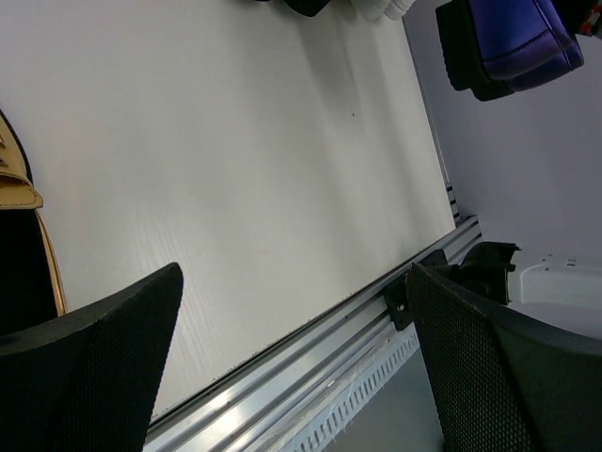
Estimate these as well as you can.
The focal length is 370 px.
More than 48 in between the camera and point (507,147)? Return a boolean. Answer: False
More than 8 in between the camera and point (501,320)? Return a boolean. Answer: False
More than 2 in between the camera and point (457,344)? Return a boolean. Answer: True
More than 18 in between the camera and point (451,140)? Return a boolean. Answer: True
